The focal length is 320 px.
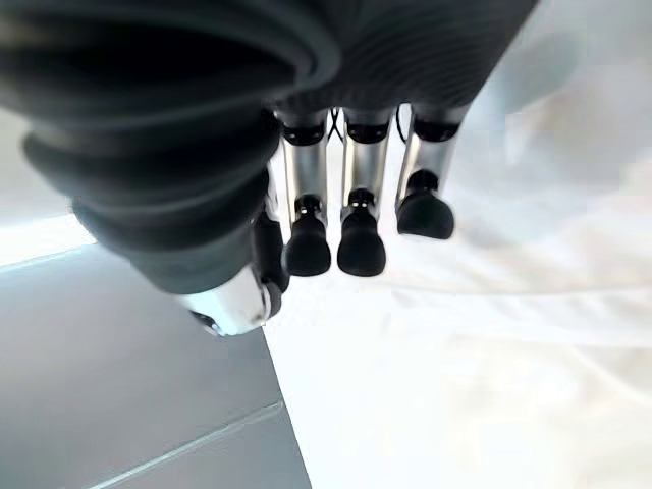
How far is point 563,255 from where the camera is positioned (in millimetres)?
172

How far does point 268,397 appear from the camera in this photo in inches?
45.17

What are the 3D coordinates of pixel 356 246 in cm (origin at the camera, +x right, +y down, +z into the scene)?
(2.0, -0.6, 14.0)

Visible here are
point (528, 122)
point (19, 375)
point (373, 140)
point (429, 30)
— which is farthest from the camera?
point (19, 375)

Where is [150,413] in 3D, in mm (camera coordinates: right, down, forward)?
(-538, 514, 1081)

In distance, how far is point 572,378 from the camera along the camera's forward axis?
183mm

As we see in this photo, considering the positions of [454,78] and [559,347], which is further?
[559,347]

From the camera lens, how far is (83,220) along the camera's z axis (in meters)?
0.062

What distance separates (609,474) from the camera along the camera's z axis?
178 millimetres

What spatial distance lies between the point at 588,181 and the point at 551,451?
0.170 metres

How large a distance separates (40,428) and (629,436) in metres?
1.406

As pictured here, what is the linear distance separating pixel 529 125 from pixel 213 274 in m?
0.174

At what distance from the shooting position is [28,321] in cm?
106.5

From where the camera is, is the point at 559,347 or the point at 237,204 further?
the point at 559,347

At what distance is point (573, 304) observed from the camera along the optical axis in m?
0.174

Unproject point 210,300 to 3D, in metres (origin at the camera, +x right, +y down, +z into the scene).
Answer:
(-0.032, 0.013, 0.101)

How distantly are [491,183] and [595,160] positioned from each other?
4.9 centimetres

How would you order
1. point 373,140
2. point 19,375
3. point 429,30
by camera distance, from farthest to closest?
point 19,375, point 373,140, point 429,30

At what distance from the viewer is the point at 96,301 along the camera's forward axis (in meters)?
1.117

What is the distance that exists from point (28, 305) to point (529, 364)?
1.395 m

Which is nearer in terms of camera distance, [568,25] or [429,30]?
[429,30]

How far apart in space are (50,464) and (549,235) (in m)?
1.421

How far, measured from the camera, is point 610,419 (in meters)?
0.172
